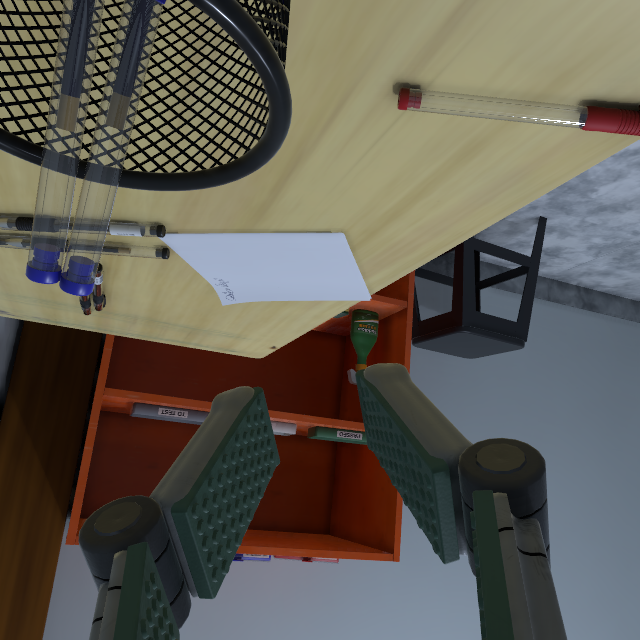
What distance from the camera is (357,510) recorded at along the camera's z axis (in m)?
1.744

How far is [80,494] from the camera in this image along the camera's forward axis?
1.274 m

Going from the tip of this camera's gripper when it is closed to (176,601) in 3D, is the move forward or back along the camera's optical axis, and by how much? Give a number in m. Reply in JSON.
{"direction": "back", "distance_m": 0.037}

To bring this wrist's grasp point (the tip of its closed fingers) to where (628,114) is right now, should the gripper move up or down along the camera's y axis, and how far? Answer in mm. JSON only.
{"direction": "up", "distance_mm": 122}

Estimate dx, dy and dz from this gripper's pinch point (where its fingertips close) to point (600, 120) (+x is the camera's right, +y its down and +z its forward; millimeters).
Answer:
(127, -119, 109)

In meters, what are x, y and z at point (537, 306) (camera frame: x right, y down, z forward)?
(0.906, -0.056, 2.455)

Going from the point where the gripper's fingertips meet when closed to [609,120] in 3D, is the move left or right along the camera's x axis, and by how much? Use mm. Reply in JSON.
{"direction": "right", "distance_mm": 131}

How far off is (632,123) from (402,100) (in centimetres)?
10.4

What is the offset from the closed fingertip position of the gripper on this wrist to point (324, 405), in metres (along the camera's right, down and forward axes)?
(0.016, 0.259, 1.834)

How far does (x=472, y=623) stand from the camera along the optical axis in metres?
2.038

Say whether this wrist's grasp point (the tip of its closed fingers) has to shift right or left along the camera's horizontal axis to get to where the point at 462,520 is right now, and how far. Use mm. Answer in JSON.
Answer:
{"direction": "right", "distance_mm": 30}

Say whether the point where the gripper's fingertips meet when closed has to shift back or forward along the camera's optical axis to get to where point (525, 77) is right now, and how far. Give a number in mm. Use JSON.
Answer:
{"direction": "forward", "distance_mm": 100}

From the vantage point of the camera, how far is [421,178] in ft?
1.132

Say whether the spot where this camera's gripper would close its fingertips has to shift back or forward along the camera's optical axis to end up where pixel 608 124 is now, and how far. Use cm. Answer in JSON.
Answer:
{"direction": "forward", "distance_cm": 11.0}

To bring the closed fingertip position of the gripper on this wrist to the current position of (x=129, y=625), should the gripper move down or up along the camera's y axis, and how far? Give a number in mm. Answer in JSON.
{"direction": "down", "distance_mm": 17}

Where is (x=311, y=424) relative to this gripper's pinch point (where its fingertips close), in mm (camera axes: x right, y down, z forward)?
(-21, 244, 1388)

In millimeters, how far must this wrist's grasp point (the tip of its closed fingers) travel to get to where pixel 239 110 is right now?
95

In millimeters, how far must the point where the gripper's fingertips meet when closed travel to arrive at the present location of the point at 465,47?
176
